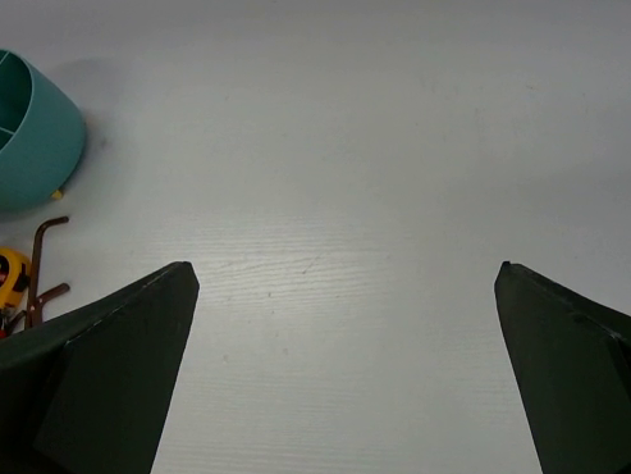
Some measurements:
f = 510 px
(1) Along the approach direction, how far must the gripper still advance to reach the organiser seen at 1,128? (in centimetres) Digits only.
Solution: 26.1
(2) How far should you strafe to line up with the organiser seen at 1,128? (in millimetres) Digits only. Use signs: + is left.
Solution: 308
